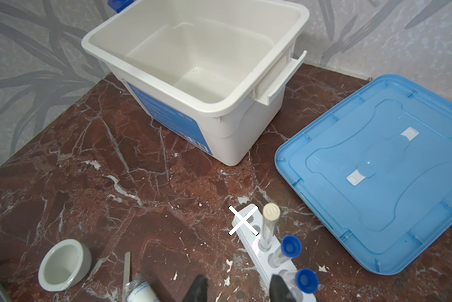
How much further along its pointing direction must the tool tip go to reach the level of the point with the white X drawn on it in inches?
Roughly 6.6 inches.

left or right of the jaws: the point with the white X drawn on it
Right.

